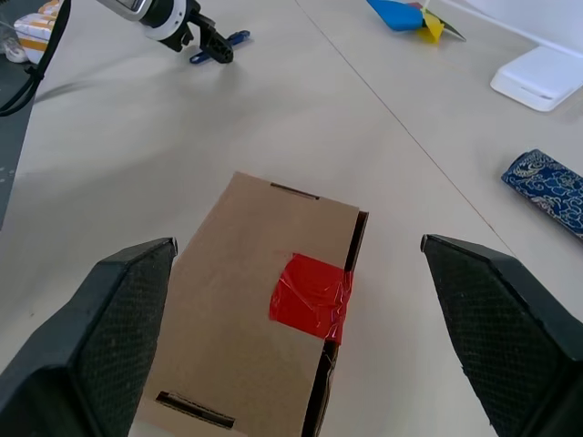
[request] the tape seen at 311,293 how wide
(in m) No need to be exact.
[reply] About 0.04 meters
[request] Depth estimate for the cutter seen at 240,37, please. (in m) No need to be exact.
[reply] About 0.51 meters
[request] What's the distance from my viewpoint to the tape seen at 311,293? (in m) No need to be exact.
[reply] About 0.19 meters
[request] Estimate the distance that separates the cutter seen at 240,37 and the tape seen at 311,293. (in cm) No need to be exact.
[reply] About 45 centimeters
